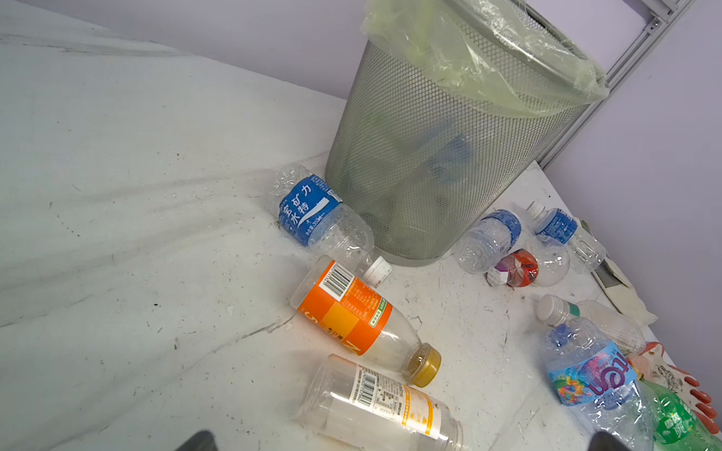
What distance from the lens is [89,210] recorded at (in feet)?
1.24

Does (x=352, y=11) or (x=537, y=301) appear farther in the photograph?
(x=352, y=11)

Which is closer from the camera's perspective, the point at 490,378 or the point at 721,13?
the point at 490,378

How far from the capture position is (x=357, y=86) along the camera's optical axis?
41.4 centimetres

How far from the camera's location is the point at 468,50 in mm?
284

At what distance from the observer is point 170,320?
1.110 ft

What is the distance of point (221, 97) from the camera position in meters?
0.56

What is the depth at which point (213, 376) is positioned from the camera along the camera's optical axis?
12.61 inches

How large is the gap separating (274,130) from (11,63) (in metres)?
0.28

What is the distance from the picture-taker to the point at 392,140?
38.0 centimetres

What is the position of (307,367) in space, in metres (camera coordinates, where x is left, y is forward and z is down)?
(0.049, 0.354, 0.128)

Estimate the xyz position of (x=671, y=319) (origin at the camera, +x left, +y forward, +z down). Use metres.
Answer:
(-0.643, 0.673, 0.182)

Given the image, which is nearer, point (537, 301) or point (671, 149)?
point (537, 301)

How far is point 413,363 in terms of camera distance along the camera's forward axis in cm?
36.1

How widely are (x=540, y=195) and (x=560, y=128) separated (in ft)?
1.70

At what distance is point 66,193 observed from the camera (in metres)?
0.38

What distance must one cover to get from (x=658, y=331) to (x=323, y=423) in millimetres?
771

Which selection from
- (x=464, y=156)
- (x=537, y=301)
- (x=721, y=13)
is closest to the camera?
(x=464, y=156)

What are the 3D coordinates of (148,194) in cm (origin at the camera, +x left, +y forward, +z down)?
(21.6, 41.2, -2.8)

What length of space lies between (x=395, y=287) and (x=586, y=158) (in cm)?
71.5

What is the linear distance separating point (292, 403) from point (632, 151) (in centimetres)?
87.3

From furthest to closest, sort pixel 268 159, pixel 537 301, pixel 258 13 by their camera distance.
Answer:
1. pixel 258 13
2. pixel 537 301
3. pixel 268 159

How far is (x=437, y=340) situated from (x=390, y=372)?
8.1 cm
